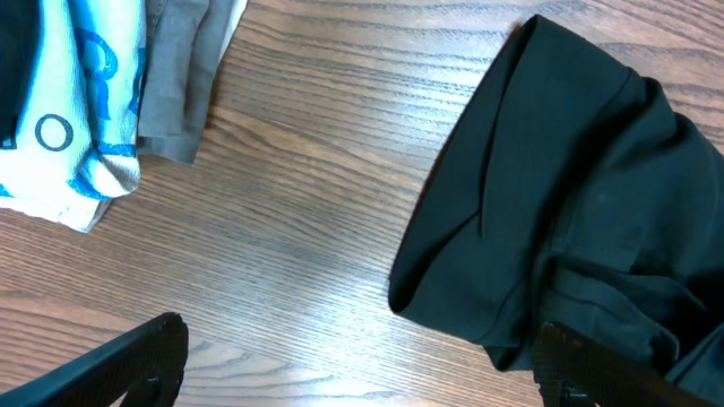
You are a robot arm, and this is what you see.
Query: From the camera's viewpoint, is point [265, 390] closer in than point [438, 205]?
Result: no
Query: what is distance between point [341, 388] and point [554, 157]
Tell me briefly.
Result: Roughly 22.0cm in a straight line.
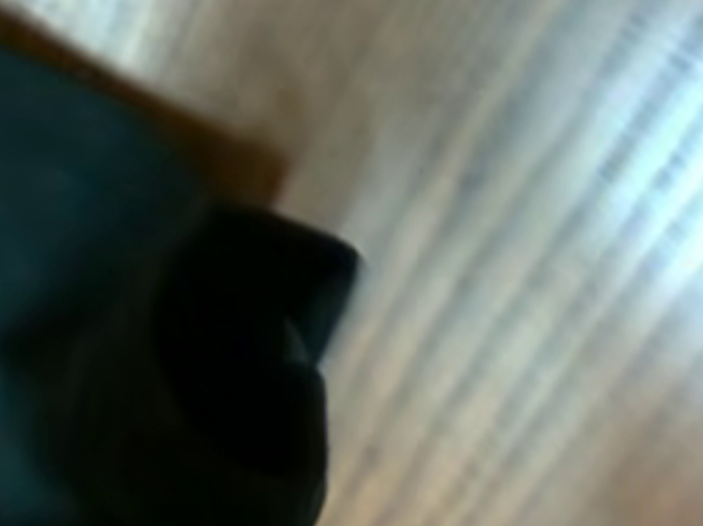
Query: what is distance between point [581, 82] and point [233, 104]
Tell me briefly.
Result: Roughly 6.4cm in a straight line.
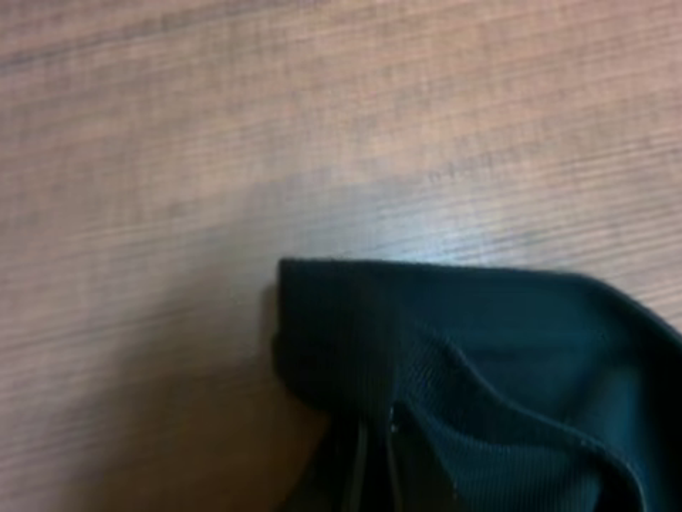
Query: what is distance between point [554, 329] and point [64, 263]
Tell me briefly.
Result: Roughly 12.0cm in a straight line.
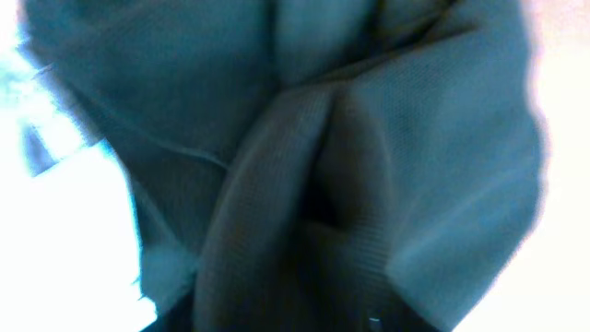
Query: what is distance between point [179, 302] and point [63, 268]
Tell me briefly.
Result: Roughly 15.5cm in a straight line.
